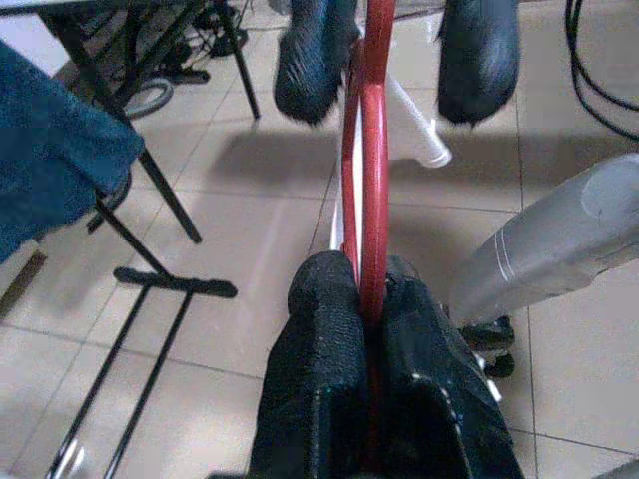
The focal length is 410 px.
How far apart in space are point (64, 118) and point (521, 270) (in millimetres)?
691

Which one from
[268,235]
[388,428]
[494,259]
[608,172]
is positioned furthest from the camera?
[268,235]

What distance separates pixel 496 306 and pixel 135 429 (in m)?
0.833

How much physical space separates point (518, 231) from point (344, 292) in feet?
1.477

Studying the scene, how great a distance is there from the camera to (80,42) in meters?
0.747

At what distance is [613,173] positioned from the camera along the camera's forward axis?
0.370m

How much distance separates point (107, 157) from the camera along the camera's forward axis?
70.1cm

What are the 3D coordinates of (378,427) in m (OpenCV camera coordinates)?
(0.009, 0.031, 0.068)

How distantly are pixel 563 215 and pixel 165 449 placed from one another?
890mm

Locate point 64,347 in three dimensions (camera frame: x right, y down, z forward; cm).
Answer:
(-68.6, 28.1, 108.0)

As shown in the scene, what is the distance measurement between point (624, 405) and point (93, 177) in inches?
42.98

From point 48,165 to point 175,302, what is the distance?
0.521m

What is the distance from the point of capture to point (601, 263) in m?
0.404

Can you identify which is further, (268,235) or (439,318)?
(268,235)

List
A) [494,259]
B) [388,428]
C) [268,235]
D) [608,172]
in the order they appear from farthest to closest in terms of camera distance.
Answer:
[268,235], [494,259], [608,172], [388,428]

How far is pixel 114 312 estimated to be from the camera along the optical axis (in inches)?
43.66

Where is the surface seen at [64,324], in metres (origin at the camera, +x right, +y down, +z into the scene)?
(-0.712, 0.228, 1.120)

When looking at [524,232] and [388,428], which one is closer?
[388,428]

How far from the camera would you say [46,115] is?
24.35 inches

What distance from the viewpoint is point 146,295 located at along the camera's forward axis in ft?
3.694

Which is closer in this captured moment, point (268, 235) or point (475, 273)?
point (475, 273)

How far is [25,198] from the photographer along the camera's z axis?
2.232 ft

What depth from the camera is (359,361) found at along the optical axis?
2.39 inches
